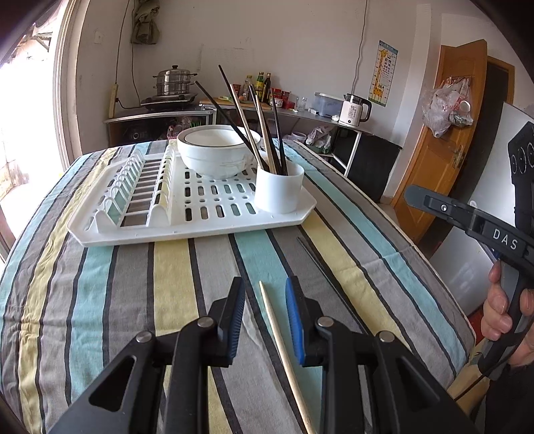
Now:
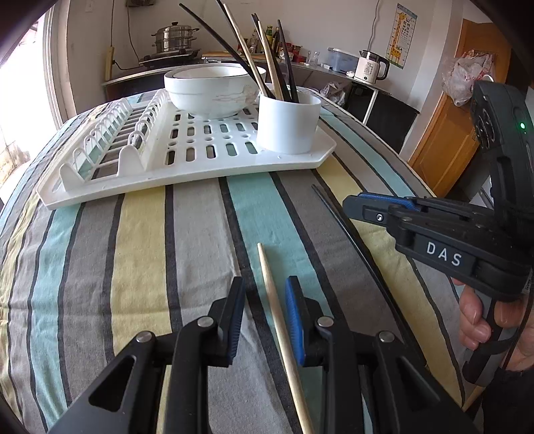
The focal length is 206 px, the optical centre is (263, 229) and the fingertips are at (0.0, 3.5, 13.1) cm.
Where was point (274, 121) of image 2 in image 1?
[268, 189]
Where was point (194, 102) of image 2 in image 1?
[204, 167]
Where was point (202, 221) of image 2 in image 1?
[219, 266]
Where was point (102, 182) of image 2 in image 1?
[134, 230]
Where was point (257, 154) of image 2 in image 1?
[255, 214]
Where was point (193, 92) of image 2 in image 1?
[203, 158]
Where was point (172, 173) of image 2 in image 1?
[193, 229]
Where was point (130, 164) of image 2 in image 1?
[158, 219]
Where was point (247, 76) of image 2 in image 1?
[246, 147]
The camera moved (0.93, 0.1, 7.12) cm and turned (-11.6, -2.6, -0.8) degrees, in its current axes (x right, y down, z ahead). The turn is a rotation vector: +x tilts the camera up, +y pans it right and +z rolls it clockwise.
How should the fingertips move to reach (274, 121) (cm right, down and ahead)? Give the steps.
Same point in image 1: (268, 189)
Lens distortion: too large to triangulate
Depth by eye ~ 18.8 cm
Right of the camera ~ 1.1 cm
Down from the camera ~ -10.9 cm
Offset = (right, down, depth) - fingertips = (1.1, -10.9, 18.8) - (0.0, 3.5, 13.1) = (1.1, -14.4, 5.7) cm
If I closed now, would that point be between the fingertips? no
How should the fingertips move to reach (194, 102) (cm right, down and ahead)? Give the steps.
Same point in image 1: (204, 167)
Lens distortion: too large to triangulate
Depth by eye ~ 22.1 cm
Right of the camera ~ -9.0 cm
Down from the camera ~ -16.6 cm
Offset = (right, down, depth) - fingertips = (-9.0, -16.6, 22.1) - (0.0, 3.5, 13.1) = (-9.0, -20.1, 9.0) cm
If I closed now, would that point be between the fingertips? no
